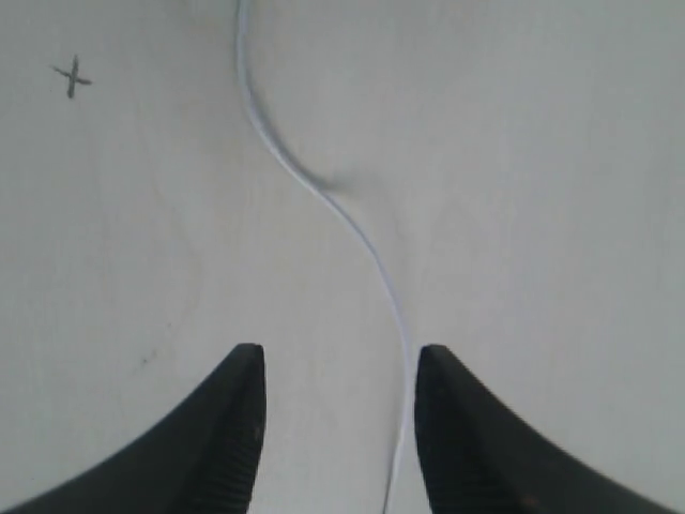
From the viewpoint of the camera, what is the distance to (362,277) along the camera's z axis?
165 mm

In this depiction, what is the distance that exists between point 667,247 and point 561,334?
0.05 m

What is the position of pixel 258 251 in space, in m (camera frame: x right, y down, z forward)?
(-0.025, 0.004, 0.158)

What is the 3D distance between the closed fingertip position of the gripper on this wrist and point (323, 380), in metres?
0.05

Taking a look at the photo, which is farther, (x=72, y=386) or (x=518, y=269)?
(x=518, y=269)

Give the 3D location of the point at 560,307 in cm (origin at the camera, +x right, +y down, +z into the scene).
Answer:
(7.5, 2.5, 18.1)

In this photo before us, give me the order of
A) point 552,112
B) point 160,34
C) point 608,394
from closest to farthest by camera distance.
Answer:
1. point 160,34
2. point 552,112
3. point 608,394

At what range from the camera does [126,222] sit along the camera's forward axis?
14.9cm

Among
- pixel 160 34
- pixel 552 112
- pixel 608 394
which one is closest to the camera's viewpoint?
pixel 160 34

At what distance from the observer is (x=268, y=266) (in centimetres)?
15.9

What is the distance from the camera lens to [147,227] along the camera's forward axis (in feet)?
0.49

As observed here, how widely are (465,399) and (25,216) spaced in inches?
4.85

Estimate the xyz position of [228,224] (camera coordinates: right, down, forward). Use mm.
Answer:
(-33, -3, 154)

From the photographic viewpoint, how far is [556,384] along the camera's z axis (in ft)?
0.61

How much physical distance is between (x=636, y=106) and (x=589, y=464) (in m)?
0.13

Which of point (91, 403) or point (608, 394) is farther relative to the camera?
point (608, 394)

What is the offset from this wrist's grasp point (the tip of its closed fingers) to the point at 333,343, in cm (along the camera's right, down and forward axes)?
(-0.2, 0.2, 4.7)

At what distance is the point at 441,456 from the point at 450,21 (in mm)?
120

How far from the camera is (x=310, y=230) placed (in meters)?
0.16

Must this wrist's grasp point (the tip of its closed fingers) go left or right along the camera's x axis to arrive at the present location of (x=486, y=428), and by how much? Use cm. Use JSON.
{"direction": "right", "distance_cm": 2.3}

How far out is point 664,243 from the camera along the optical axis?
0.18m

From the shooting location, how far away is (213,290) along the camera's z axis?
157 millimetres

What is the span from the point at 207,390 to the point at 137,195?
0.246 feet

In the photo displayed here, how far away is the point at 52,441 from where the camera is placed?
15.5 centimetres

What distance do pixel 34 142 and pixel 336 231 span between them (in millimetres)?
86

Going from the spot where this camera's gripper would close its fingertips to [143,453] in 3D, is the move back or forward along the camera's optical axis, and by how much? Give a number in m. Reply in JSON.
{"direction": "back", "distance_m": 0.046}

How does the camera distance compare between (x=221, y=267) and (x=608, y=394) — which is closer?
(x=221, y=267)
